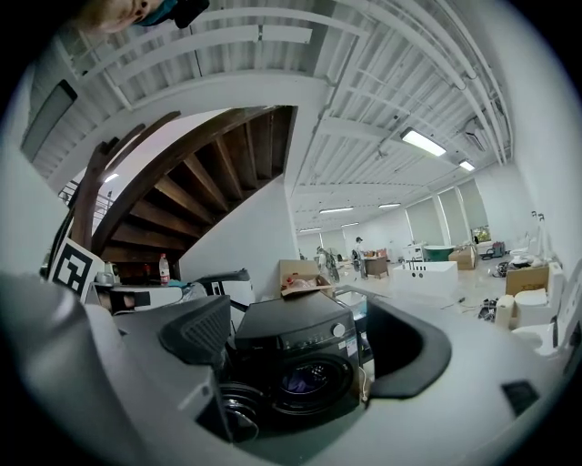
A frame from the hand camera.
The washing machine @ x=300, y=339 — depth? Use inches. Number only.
20.7
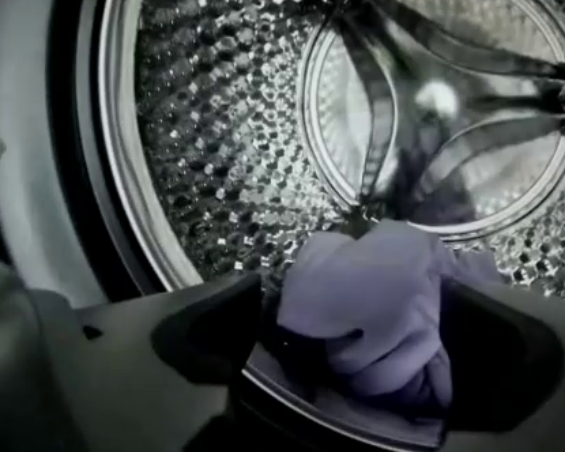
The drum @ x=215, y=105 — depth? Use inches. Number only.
10.6
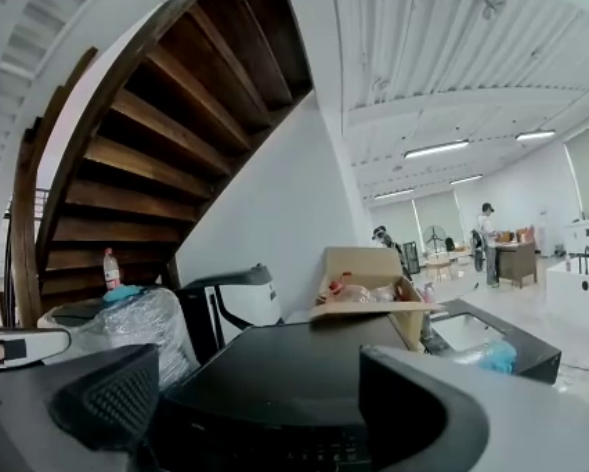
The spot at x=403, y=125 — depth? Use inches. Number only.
106.4
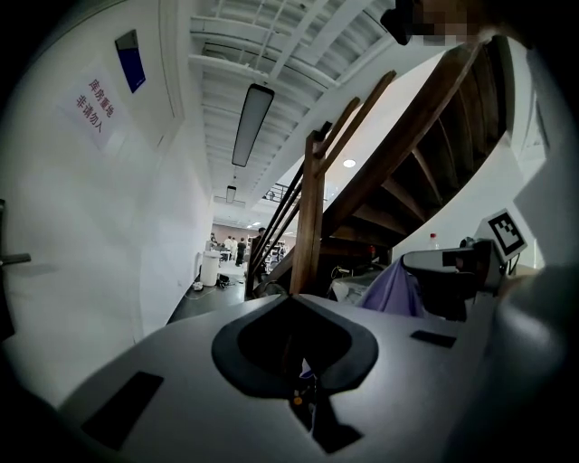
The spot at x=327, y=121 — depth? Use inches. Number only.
41.2
